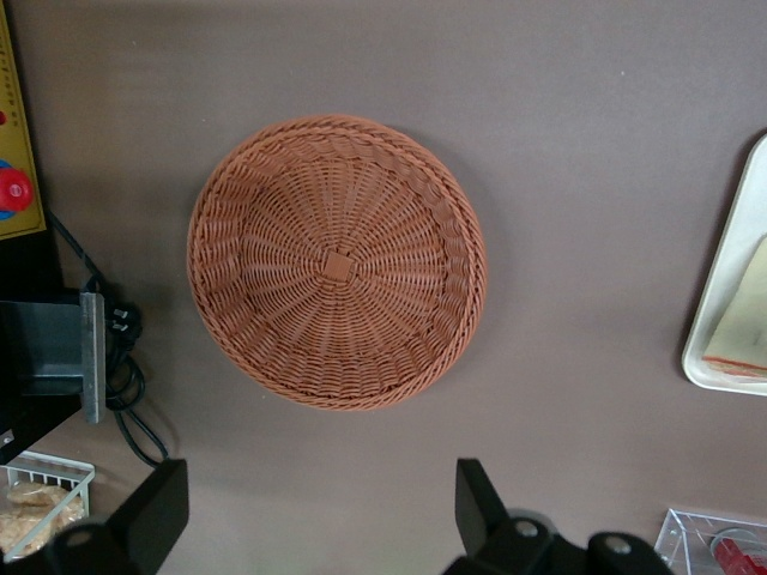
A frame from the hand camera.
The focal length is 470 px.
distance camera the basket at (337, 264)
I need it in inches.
I'd estimate 19 in.
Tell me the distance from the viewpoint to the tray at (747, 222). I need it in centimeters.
About 44 cm from the camera.
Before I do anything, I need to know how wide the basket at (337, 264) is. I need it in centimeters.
About 29 cm.
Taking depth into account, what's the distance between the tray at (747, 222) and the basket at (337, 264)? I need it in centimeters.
My estimate is 40 cm.
